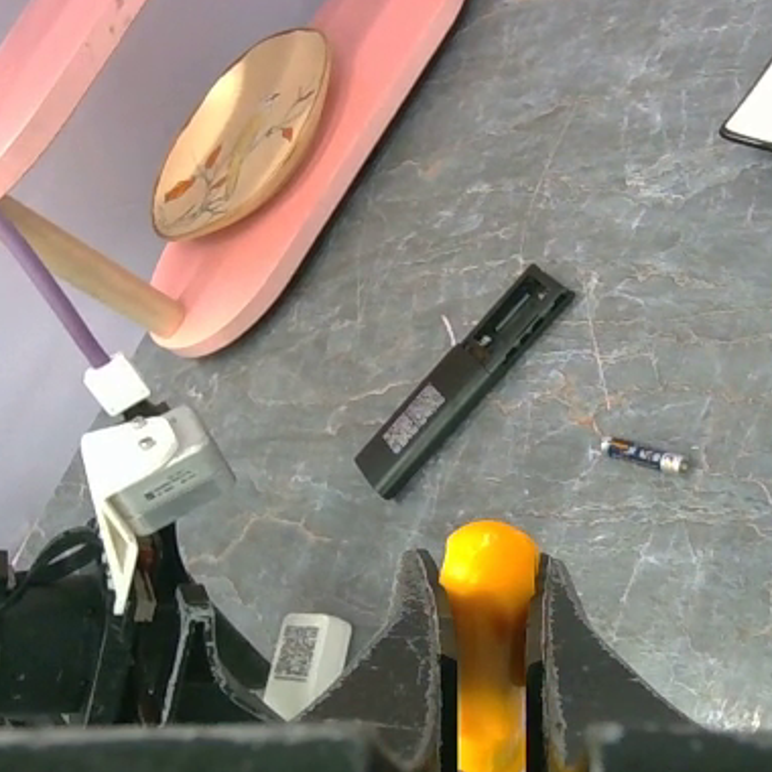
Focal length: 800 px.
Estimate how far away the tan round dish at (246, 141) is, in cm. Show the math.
Real span: about 19.2 cm
Opposite edges: (172, 238), (323, 36)
Span in the image = sqrt((323 - 172)^2 + (238 - 36)^2) = 252 px
Depth = focal length * real span / span in the image = 800 * 19.2 / 252 = 61.0 cm
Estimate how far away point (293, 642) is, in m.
0.412
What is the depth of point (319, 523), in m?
0.468
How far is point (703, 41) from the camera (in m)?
0.446
